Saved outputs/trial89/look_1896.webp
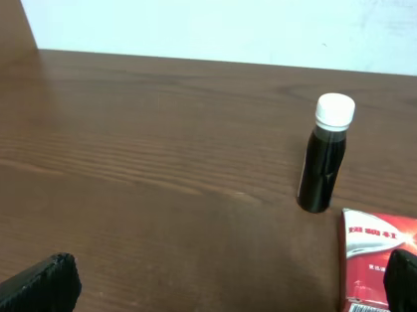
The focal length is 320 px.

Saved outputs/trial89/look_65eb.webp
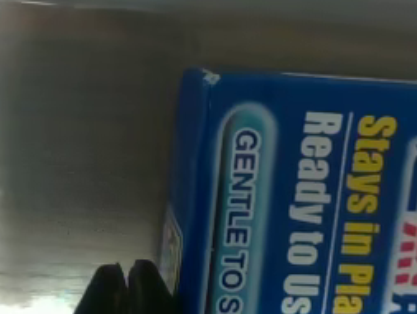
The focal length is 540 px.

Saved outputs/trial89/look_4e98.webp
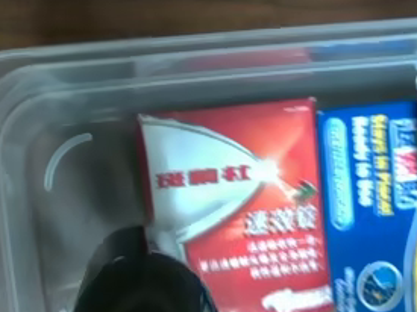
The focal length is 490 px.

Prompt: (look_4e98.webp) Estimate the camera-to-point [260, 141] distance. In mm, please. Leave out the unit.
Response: 195

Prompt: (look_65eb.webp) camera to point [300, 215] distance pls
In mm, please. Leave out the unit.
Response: 89

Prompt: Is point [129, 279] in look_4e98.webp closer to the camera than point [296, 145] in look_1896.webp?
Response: yes

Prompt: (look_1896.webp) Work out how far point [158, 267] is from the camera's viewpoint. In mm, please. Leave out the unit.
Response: 274

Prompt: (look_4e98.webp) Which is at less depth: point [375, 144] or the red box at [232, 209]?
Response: red box at [232, 209]

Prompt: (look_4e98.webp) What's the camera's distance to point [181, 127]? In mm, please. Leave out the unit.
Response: 187

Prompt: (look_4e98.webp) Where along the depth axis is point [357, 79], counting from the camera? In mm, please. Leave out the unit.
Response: 235

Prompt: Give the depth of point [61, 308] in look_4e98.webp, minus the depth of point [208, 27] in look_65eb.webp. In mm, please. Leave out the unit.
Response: 100

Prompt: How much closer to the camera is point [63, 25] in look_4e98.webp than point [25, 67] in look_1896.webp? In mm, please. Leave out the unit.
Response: 412

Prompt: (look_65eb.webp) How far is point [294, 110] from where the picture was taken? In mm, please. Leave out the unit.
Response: 85

